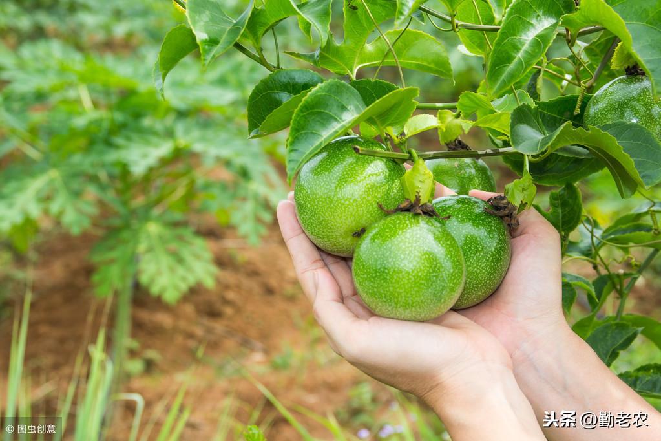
> Depth estimate for the green passion fruit at 346,193, please. Measure in inches. Round it. Format: JSON
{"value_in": 20}
> Does a 6 inches opening suffice to grasp the green passion fruit at 346,193 across its width? Format: JSON
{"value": true}
